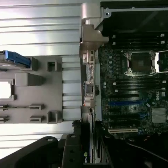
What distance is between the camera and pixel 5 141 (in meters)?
0.422

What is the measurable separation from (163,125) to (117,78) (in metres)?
0.204

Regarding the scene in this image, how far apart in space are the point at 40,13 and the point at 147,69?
0.368m

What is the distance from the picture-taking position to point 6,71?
408mm

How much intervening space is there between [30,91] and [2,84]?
82mm

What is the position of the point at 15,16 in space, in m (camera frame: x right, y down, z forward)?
(-0.214, -0.208, 0.420)

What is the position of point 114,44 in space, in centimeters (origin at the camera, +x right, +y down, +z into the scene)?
(8.6, -11.2, 39.7)

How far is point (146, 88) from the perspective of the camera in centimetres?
41.7

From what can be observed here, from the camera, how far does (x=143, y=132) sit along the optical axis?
41.8 centimetres

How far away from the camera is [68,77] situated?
0.426 meters

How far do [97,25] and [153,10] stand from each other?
0.369ft

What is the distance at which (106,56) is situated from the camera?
1.353 ft

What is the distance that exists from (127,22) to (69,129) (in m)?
0.342

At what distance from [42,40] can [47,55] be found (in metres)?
0.050

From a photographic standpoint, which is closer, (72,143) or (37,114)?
(72,143)

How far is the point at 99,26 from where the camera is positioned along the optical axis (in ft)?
0.901

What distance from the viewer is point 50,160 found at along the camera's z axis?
0.311 ft

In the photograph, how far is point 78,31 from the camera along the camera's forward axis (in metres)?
0.424

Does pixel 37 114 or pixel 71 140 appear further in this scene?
pixel 37 114

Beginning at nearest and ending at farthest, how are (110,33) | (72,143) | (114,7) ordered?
(72,143)
(114,7)
(110,33)

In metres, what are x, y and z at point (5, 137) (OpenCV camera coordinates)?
(-0.247, 0.169, 0.422)

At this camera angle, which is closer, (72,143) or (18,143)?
(72,143)

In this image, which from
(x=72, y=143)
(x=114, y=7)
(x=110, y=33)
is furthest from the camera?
(x=110, y=33)
